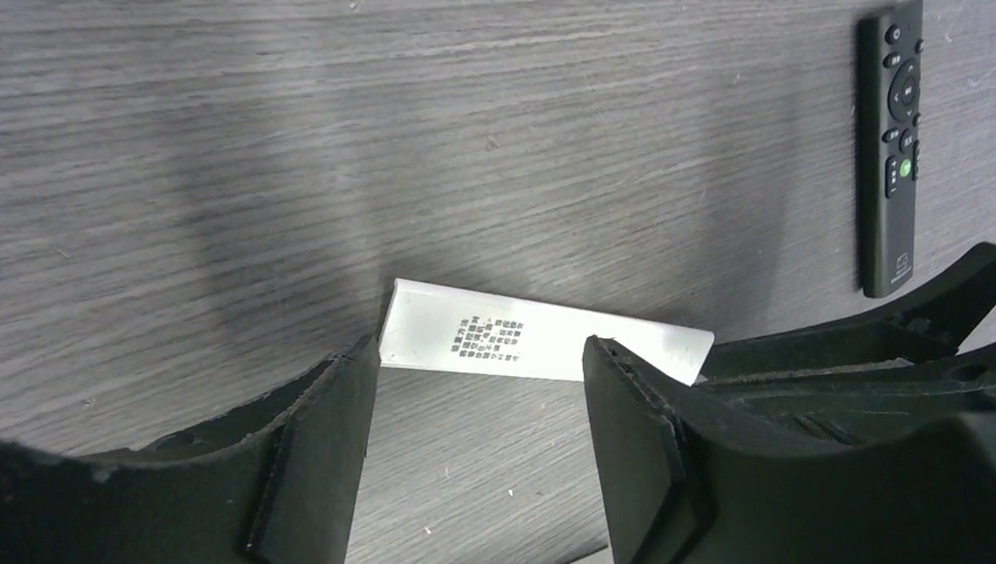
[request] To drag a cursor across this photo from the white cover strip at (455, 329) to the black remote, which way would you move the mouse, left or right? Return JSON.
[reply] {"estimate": "right"}
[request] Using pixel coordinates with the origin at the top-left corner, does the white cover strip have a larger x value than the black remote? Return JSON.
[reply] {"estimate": "no"}
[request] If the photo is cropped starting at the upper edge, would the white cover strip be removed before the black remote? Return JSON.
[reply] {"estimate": "no"}
